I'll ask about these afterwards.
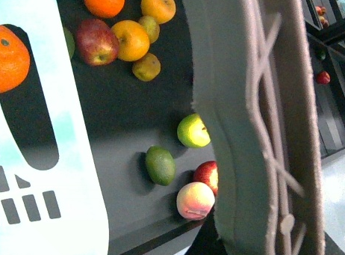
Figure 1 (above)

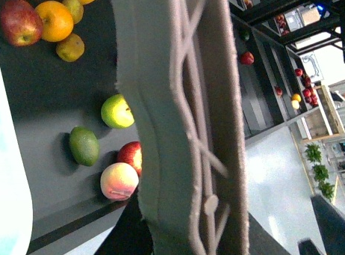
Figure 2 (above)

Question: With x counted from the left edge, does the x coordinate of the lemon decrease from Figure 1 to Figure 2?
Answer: yes

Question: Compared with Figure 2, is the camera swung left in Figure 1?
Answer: yes

